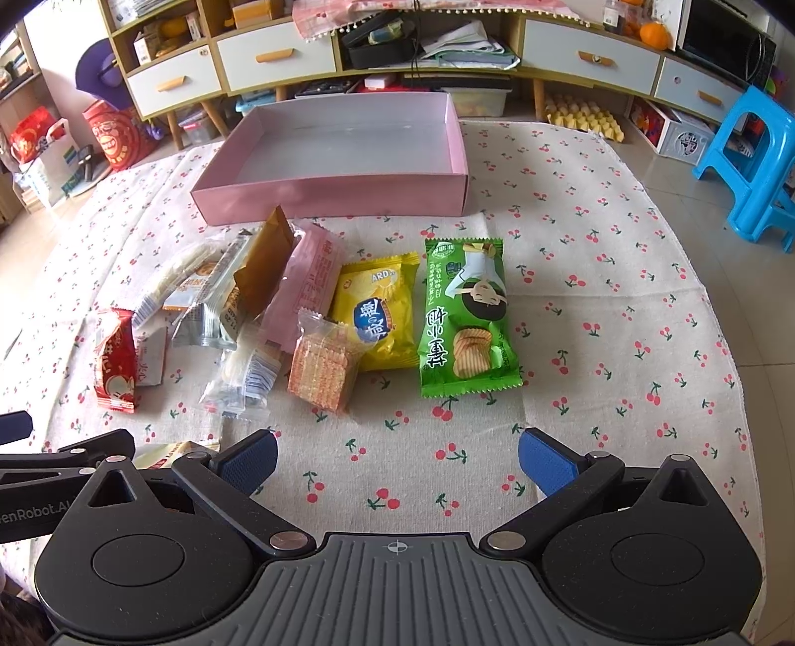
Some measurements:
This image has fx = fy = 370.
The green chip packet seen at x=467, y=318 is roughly 4.9 centimeters across.
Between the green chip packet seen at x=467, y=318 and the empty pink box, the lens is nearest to the green chip packet.
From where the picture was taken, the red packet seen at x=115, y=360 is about 21.4 centimeters away.
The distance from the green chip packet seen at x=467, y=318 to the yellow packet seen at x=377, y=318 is 5.8 centimeters.
